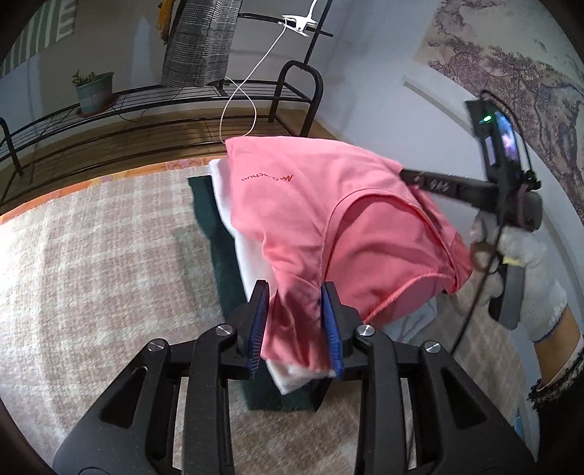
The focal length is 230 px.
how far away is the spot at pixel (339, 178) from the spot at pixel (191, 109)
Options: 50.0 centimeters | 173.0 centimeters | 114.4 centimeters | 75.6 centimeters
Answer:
114.4 centimeters
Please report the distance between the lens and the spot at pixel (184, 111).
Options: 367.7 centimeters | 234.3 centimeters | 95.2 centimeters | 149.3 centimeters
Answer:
95.2 centimeters
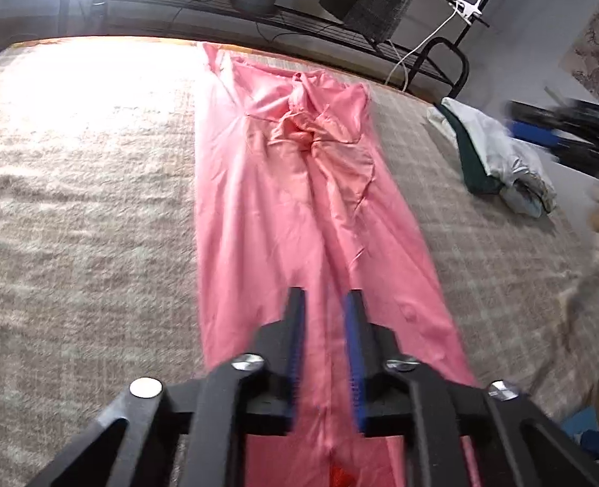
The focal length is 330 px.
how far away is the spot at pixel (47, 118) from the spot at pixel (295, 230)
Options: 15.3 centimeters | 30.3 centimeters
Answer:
30.3 centimeters
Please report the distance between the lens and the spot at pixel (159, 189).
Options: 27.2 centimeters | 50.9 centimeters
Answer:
27.2 centimeters
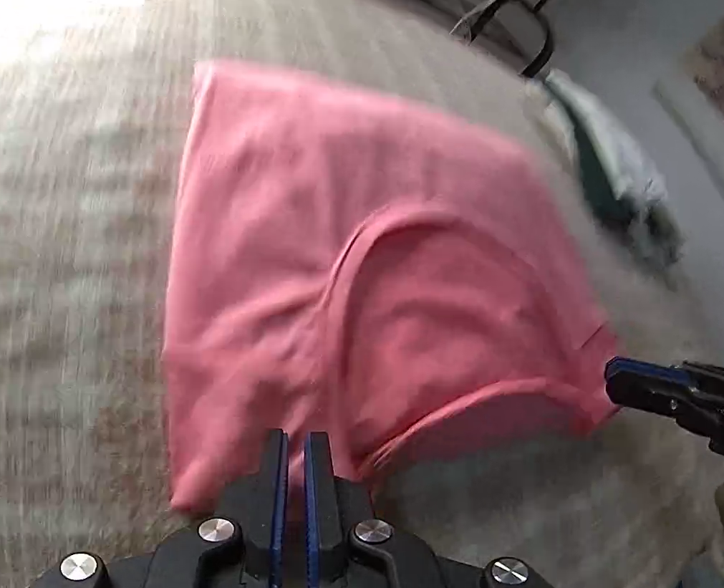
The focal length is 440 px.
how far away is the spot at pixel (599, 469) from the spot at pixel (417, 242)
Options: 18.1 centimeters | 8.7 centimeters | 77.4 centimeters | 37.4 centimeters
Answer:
18.1 centimeters
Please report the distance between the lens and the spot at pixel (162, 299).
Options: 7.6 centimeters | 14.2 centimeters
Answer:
14.2 centimeters
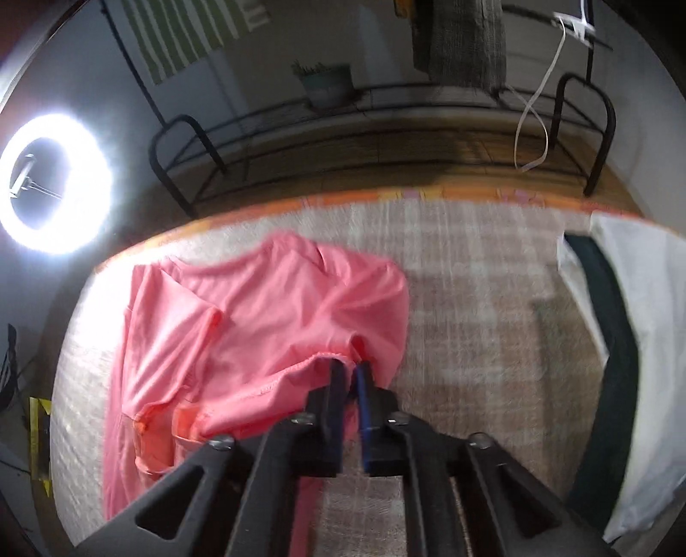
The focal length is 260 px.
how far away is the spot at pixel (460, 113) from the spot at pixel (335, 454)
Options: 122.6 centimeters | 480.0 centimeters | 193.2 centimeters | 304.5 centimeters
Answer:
122.6 centimeters
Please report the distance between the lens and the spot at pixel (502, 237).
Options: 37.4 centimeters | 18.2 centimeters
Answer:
18.2 centimeters
